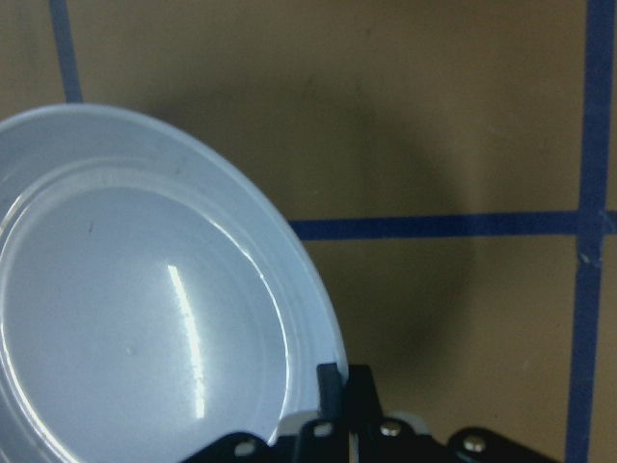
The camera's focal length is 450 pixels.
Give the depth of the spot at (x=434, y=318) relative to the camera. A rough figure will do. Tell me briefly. 21 cm.
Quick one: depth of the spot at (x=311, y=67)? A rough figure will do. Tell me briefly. That's 20 cm.
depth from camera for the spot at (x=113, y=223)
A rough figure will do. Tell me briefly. 19 cm, roughly.
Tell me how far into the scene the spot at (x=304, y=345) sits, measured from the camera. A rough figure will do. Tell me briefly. Roughly 19 cm.
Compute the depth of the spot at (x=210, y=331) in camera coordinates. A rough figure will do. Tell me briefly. Looks like 20 cm.
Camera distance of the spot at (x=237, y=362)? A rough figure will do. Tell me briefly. Close to 19 cm.
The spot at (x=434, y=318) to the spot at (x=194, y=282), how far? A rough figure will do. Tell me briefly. Best guess: 11 cm.
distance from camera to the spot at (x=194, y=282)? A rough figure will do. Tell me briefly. Around 19 cm.
